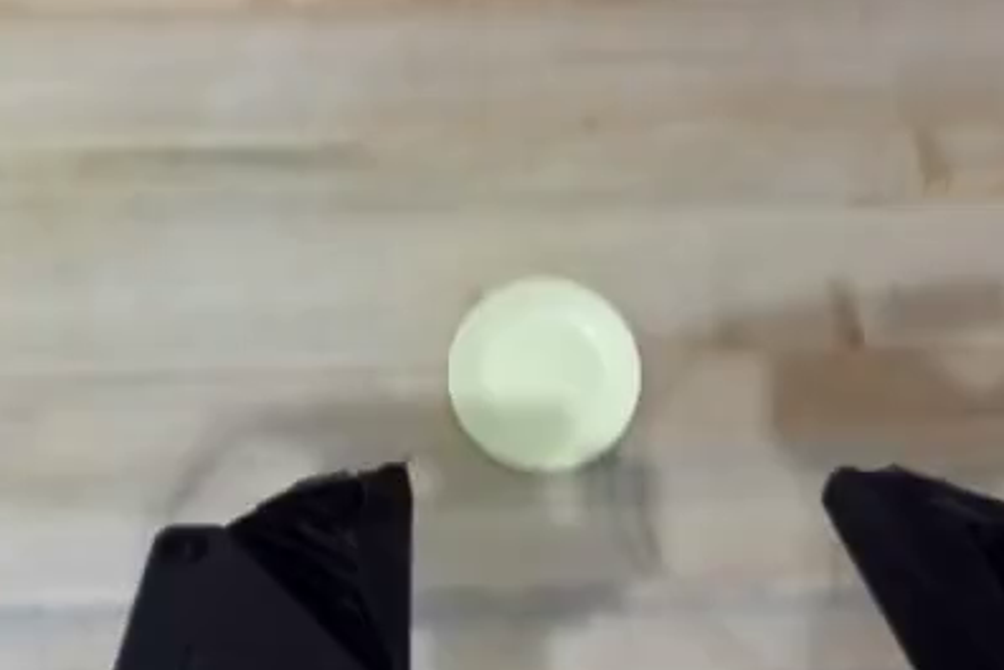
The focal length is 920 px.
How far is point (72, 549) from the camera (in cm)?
54.7
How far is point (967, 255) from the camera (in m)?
0.569
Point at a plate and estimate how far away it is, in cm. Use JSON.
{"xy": [543, 371], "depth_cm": 55.6}
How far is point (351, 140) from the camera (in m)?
0.566
